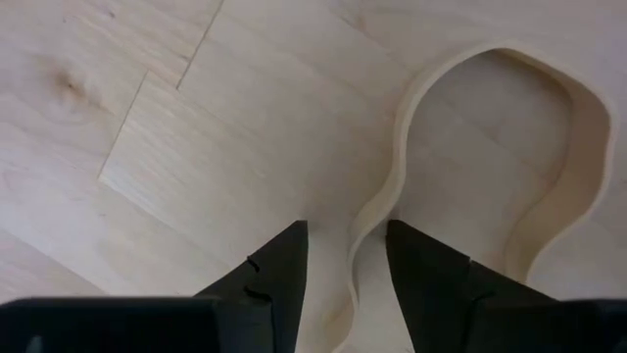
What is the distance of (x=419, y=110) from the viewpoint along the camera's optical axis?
94 millimetres

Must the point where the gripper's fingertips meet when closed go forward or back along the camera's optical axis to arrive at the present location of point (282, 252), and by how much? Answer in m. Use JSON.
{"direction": "back", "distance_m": 0.031}

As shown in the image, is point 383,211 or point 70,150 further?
point 70,150

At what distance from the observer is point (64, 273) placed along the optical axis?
140mm

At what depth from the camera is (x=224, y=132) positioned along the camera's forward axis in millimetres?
106

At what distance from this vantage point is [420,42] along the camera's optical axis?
8.8 centimetres

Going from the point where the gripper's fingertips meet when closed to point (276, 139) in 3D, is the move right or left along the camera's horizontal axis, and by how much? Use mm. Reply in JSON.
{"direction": "left", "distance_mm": 23}

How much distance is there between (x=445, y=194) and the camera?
0.102 m

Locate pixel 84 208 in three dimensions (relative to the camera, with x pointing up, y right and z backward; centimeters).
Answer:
(-1.2, -9.3, -12.6)

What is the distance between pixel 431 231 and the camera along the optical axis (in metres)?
0.107

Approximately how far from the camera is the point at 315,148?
103 mm

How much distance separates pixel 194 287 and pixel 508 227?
121 millimetres

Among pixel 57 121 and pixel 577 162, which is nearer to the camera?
pixel 577 162

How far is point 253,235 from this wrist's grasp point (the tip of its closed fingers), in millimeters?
35

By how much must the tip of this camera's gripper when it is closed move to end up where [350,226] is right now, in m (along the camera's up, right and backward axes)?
(0.001, 0.002, -0.001)

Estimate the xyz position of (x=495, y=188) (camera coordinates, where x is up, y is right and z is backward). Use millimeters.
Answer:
(-3, 56, -99)

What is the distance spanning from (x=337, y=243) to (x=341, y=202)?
0.054ft

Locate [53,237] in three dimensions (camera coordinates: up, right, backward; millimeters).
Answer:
(-26, -112, -134)

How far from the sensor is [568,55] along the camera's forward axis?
0.274 feet

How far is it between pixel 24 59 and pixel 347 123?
0.113m

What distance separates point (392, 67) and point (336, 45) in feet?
0.057

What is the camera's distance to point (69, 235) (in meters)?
0.132

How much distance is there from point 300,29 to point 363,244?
0.073m

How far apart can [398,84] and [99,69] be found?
0.320ft
